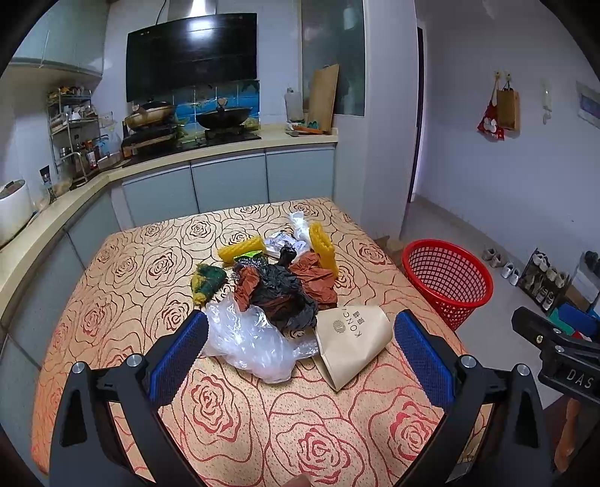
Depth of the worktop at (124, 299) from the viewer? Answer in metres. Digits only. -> 0.311
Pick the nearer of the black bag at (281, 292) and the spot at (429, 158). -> black bag at (281, 292)
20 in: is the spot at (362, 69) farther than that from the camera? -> Yep
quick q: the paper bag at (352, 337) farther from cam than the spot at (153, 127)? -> Nope
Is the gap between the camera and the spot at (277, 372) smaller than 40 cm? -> Yep
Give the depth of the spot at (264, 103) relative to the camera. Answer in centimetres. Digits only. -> 135.8
